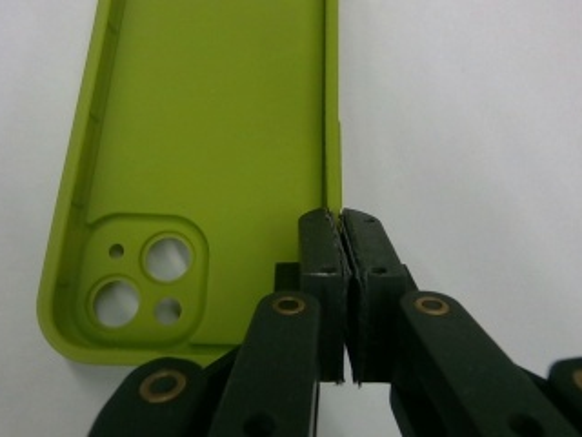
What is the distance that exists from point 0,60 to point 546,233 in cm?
20.6

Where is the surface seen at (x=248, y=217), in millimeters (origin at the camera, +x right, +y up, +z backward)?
(-12, 0, -110)

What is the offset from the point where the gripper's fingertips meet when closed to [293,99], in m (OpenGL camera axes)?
(-0.011, 0.044, -0.011)

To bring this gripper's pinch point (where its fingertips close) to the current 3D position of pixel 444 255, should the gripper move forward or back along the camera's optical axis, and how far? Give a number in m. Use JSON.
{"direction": "forward", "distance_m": 0.034}

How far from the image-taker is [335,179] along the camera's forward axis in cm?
11.1

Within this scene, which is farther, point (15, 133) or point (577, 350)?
point (577, 350)

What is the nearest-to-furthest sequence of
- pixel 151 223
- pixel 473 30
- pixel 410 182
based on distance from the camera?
pixel 151 223, pixel 410 182, pixel 473 30

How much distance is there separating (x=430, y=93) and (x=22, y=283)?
157mm

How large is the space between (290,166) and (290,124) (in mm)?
14

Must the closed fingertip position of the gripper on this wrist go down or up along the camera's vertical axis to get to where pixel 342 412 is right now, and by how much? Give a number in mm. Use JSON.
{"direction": "down", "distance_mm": 55}

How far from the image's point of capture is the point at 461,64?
16.9 cm

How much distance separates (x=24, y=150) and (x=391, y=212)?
121 millimetres

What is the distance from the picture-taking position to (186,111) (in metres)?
0.117

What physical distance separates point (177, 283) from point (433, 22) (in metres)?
0.153

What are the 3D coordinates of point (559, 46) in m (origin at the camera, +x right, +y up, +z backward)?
(0.130, 0.083, -0.186)

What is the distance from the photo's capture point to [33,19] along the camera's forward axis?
0.128m

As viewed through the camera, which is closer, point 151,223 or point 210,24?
point 151,223

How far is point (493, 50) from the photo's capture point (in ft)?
0.575

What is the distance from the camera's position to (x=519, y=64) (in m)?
0.177

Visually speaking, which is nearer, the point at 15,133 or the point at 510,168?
the point at 15,133

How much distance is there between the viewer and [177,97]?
11.8 centimetres

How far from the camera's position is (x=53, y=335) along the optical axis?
0.296 ft

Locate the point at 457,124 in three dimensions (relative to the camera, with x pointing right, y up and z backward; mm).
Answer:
(69, 39, -161)

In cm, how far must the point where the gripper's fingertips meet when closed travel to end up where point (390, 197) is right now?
4.4

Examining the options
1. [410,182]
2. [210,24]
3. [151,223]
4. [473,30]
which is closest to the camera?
[151,223]

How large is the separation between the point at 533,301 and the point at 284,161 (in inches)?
4.47

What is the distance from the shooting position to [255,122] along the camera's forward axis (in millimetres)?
119
